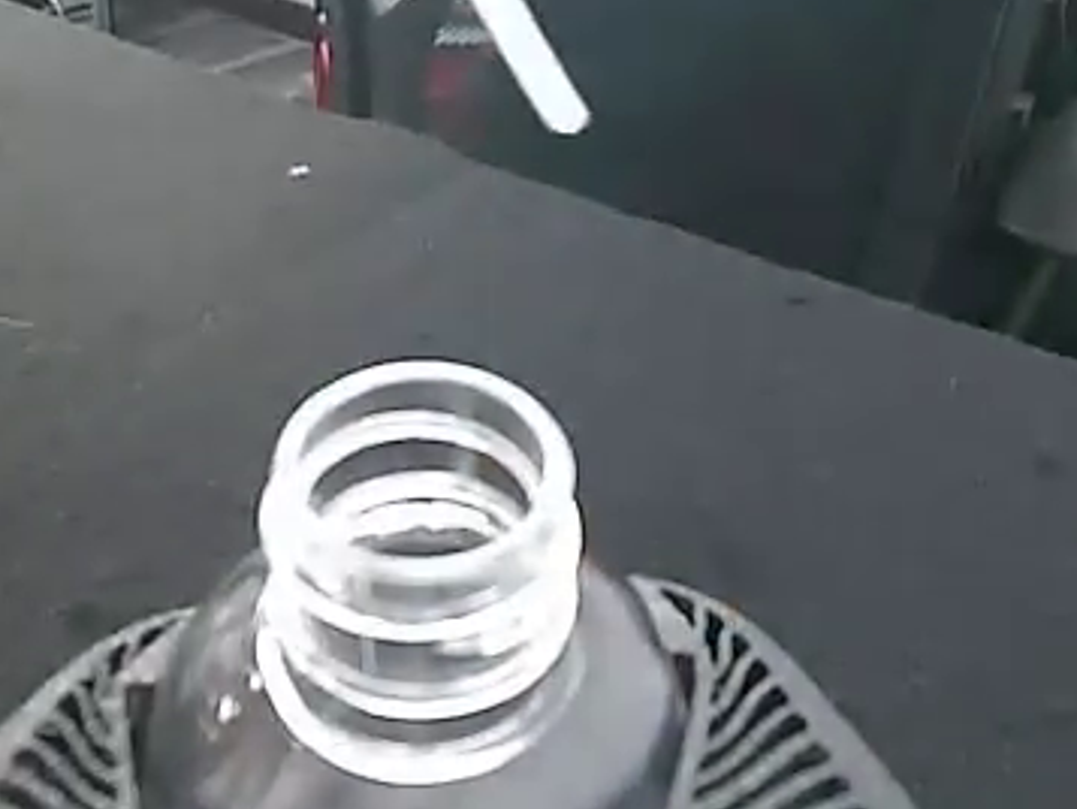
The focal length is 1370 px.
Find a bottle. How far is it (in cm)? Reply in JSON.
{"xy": [420, 719], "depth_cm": 10.0}
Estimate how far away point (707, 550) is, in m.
0.32
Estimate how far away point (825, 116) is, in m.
0.75
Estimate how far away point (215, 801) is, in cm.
10.3
